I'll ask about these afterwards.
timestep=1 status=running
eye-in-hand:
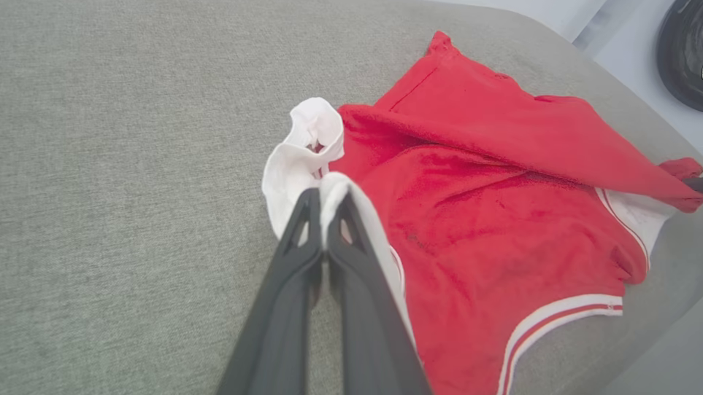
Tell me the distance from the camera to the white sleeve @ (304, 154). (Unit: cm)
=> 14.6 cm.
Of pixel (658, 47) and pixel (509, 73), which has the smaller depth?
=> Pixel (509, 73).
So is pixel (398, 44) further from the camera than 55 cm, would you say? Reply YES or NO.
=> NO.
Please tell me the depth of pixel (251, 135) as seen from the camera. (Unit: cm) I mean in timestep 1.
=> 24.5 cm.
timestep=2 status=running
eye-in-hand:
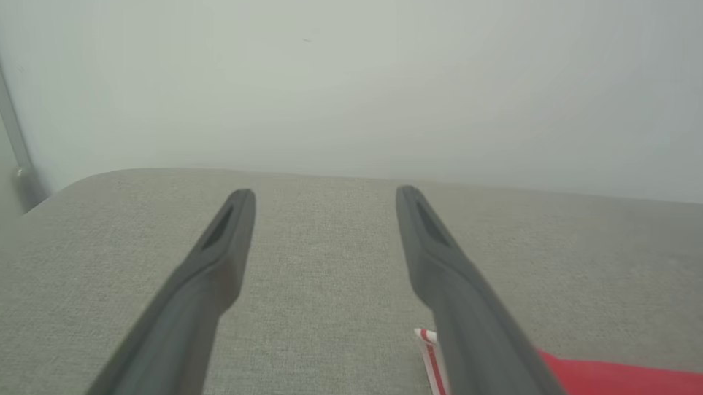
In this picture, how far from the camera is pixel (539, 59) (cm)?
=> 59.1 cm.
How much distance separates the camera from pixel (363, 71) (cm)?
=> 59.2 cm.
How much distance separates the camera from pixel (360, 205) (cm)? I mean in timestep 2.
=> 42.5 cm.
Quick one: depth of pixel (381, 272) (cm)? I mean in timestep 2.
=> 32.3 cm.
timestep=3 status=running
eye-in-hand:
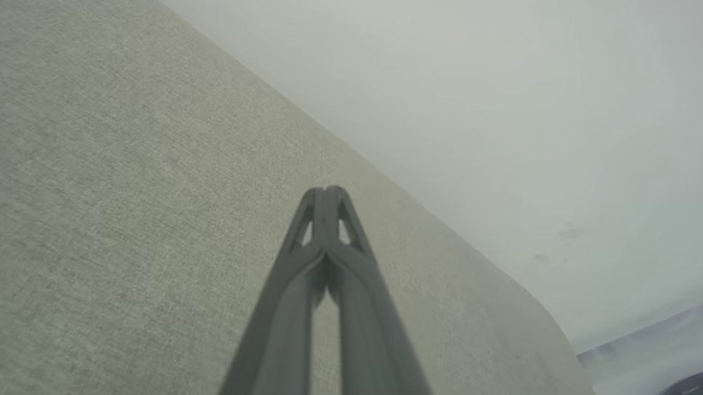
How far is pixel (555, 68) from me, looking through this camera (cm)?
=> 58.3 cm.
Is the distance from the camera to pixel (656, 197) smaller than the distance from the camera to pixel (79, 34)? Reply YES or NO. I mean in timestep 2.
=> NO.
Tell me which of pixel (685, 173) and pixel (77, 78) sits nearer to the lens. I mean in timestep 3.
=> Pixel (77, 78).
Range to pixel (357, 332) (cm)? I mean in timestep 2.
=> 26.7 cm.
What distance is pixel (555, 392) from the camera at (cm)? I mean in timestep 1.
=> 24.1 cm.
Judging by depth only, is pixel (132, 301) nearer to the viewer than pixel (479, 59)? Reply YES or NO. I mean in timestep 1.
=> YES.
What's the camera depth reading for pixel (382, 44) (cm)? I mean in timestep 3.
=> 55.7 cm.
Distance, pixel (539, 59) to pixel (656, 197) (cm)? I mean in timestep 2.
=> 42.2 cm.
